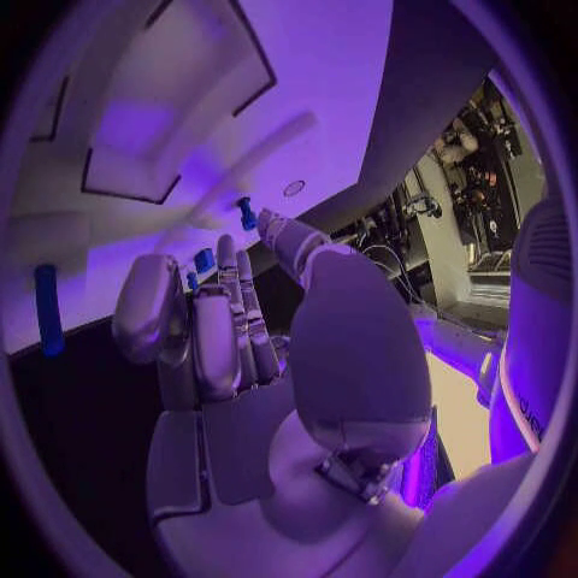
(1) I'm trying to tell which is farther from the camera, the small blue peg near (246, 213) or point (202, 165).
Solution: The small blue peg near (246, 213).
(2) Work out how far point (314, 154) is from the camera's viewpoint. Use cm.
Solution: 11.6 cm.
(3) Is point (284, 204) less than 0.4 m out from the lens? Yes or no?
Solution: Yes.
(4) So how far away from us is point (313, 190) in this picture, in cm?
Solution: 18.1 cm.
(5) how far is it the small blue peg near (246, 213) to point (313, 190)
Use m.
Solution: 0.099 m.
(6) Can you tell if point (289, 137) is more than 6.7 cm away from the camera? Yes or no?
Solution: Yes.
